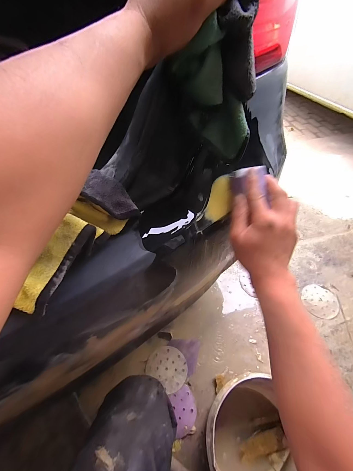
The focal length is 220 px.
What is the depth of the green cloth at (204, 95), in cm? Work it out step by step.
Opposite edges: (200, 28), (235, 159)
True size: about 19.1 cm
Size in the image = sqrt((235 - 200)^2 + (159 - 28)^2) = 136 px
Distance = focal length * true size / size in the image = 220 * 19.1 / 136 = 30.9 cm
